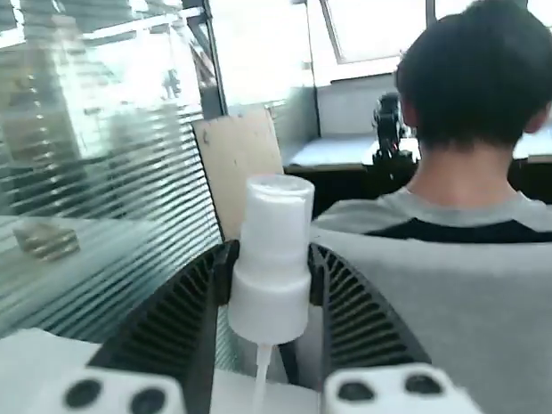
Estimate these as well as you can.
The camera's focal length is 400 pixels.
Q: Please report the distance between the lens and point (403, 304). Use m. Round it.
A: Roughly 0.42m
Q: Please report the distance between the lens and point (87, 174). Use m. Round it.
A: Roughly 0.95m
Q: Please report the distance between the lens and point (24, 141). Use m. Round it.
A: Roughly 0.82m
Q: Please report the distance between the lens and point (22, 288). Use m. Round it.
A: Roughly 0.81m
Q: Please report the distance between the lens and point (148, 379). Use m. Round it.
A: Roughly 0.07m
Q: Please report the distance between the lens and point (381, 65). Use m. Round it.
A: Roughly 2.45m
